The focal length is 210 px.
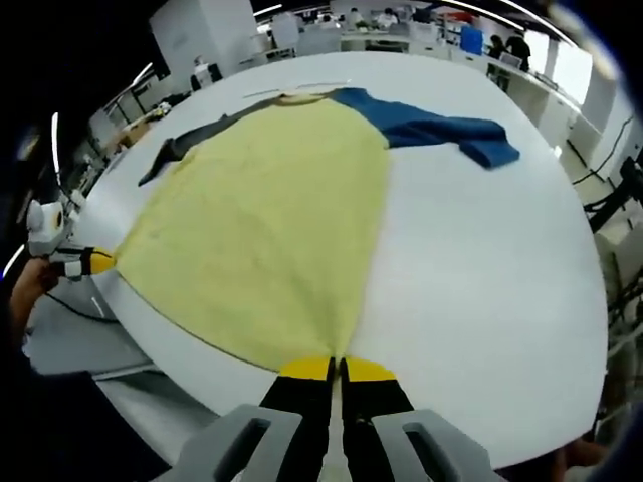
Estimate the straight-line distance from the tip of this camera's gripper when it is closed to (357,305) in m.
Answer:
0.03

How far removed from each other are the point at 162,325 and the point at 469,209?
316 mm

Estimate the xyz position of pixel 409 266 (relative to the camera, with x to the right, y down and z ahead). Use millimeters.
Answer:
(56, 6, 148)

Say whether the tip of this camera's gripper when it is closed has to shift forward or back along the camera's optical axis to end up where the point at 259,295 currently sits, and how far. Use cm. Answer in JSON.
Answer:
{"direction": "forward", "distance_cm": 2.1}

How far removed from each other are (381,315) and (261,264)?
3.80 inches

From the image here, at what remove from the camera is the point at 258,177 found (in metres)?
0.21

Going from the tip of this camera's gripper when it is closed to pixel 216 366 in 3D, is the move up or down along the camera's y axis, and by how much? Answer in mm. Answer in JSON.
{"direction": "down", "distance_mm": 28}

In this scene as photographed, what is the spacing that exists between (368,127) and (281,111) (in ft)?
0.56

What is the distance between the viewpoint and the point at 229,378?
5.03 inches

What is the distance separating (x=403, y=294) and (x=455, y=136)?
8.96 inches

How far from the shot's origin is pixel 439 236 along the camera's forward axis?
0.511 ft

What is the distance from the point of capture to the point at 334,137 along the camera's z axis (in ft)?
0.74

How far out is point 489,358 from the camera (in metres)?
0.11

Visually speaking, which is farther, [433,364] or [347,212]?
[347,212]

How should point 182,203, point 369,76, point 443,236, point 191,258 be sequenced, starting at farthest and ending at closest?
point 369,76 → point 182,203 → point 191,258 → point 443,236

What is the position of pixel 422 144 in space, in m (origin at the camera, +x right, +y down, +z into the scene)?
(0.108, -0.138, 0.213)

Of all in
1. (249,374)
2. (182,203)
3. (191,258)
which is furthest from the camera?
(182,203)

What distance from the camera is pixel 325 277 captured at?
0.14 metres

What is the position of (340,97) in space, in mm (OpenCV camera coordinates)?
(13, -277, 291)

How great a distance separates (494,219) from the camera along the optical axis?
15.5cm

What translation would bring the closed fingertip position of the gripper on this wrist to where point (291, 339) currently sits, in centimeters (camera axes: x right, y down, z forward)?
(-3.8, -0.3, 0.2)

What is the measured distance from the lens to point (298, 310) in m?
0.14

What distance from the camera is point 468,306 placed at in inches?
5.02

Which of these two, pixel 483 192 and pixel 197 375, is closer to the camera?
pixel 197 375

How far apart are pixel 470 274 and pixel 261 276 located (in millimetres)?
159

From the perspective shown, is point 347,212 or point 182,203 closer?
point 347,212

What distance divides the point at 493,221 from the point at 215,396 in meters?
0.28
